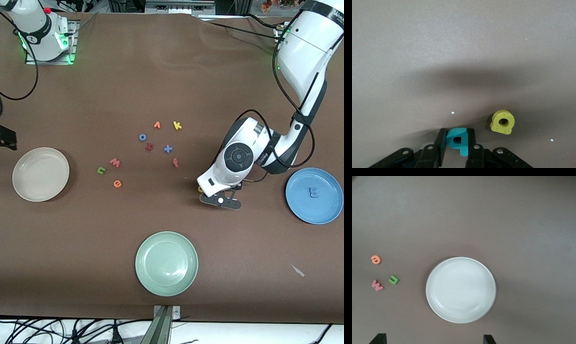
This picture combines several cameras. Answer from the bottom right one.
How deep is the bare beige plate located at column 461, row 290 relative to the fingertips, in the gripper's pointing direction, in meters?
approximately 0.325 meters
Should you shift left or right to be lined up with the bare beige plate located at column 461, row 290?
right
